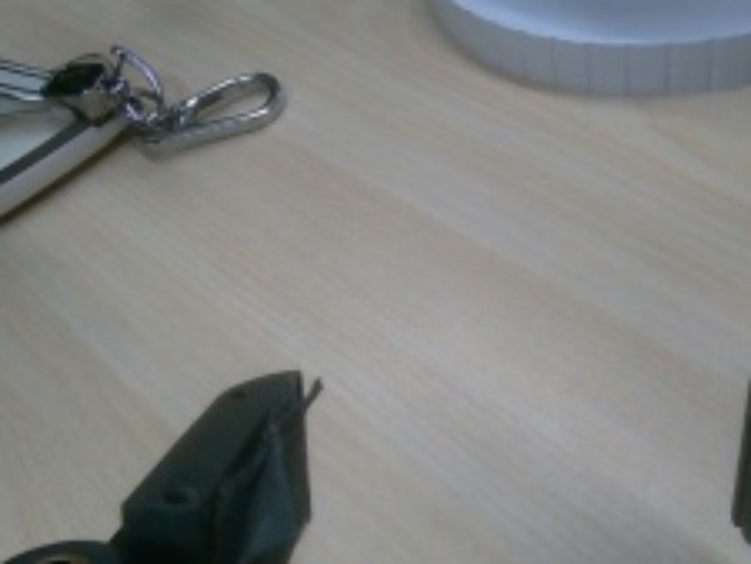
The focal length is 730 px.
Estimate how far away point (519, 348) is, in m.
0.16
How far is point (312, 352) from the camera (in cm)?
17.3
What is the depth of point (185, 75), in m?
0.25
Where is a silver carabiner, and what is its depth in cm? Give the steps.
Pixel: (178, 128)
Endpoints: (142, 137), (282, 90)
Span in the image = sqrt((282 - 142)^2 + (137 - 90)^2) = 148 px
True span ≈ 4.5 cm
Depth = focal length * true span / span in the image = 730 * 4.5 / 148 = 22.2 cm
